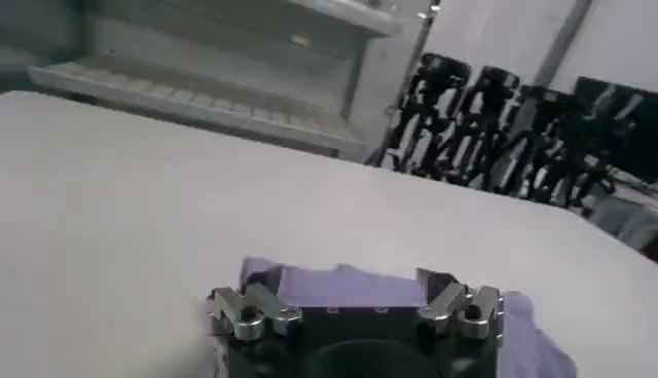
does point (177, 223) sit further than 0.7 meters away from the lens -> no
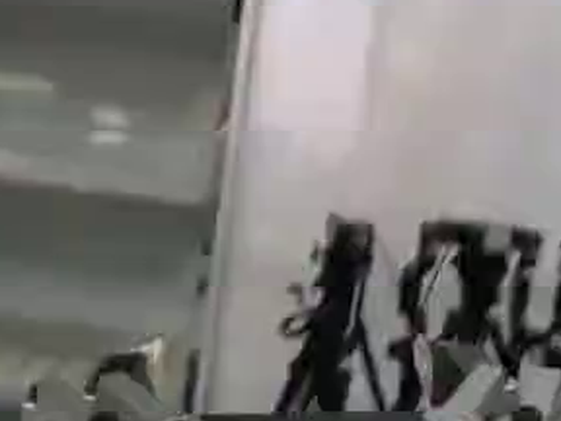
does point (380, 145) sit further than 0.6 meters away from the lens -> yes
